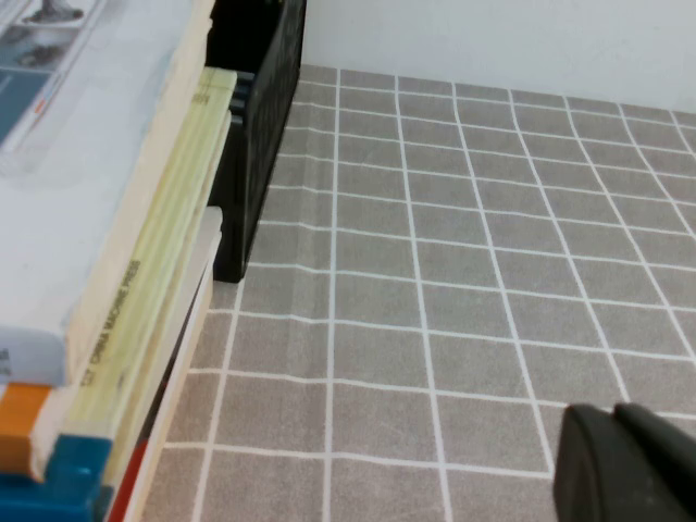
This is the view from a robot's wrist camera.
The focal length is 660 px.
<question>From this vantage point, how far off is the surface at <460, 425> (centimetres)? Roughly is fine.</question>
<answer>Approximately 30 centimetres.</answer>
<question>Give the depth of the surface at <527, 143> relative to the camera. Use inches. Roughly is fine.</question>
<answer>I'd say 20 inches.</answer>
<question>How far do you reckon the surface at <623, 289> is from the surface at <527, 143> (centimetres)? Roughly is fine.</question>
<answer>Looks like 17 centimetres.</answer>
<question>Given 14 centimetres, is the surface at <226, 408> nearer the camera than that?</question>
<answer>no</answer>
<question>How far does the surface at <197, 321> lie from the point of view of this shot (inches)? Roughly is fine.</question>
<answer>I'd say 12 inches.</answer>
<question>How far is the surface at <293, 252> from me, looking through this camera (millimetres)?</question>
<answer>The surface at <293, 252> sits about 376 millimetres away.</answer>
